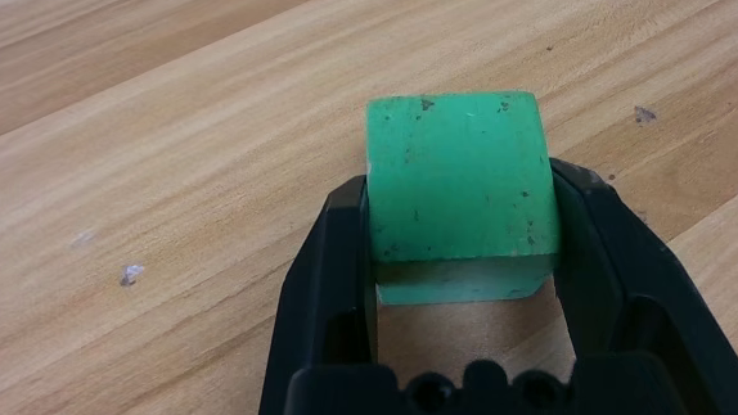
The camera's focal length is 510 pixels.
Prompt: Tell me the width of the green block in the real world. Give it in inches. Just the number.
Response: 1.5

Prompt: Give me the range from the camera to the green block. Give it in inches. Just the number.
Response: 4.3

